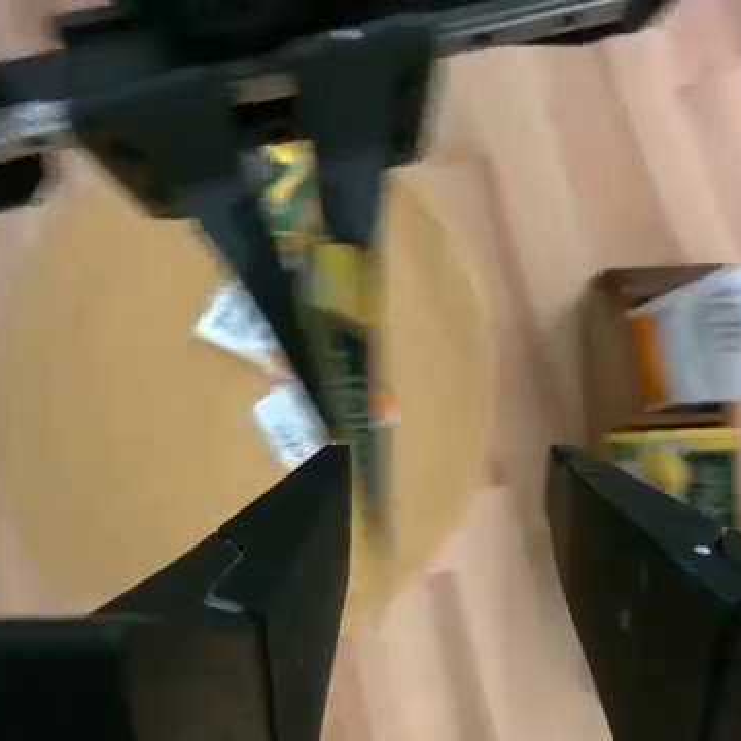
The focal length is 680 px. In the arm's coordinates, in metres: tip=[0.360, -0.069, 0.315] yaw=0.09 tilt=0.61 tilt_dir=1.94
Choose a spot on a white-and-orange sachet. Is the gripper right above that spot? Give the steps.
White-and-orange sachet: pixel (694, 338)
Going straight down, the gripper lands at: (511, 511)
Gap right in the picture: about 0.106 m
Gap up in the picture: about 0.094 m
Picture right, in the arm's axes = (cos(yaw), sin(yaw)) = (cos(0.09), sin(0.09)) = (0.996, 0.090)
Picture up, in the arm's axes = (-sin(yaw), cos(yaw)) = (-0.090, 0.996)
Move = gap right * picture right + gap up * picture up = 0.106 * (0.996, 0.090) + 0.094 * (-0.090, 0.996) = (0.097, 0.103) m
Goal = tip + move = (0.360, -0.069) + (0.097, 0.103) = (0.457, 0.034) m
Length of the move = sqrt(0.097^2 + 0.103^2) = 0.141 m
Lined up (within 0.02 m)? 0.141 >= 0.02, so no
